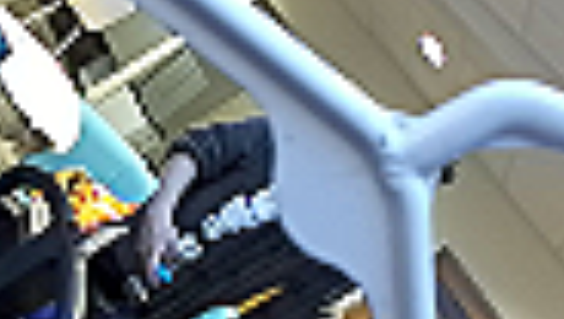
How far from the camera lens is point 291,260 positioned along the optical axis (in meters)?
1.16

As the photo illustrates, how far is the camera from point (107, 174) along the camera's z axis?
7.553 feet

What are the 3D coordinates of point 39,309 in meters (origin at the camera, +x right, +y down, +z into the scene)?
(-0.359, 0.222, 0.788)

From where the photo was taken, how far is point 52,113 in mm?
1938

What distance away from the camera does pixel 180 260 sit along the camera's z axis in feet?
3.70

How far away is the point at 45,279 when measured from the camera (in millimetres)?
769

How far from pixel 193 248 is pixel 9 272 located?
41.7cm

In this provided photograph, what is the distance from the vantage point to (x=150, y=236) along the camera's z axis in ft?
3.67

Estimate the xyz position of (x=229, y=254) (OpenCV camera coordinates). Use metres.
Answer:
(-0.108, 0.199, 1.133)

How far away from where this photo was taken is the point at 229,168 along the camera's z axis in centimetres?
117.7

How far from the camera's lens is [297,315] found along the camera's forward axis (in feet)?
4.18
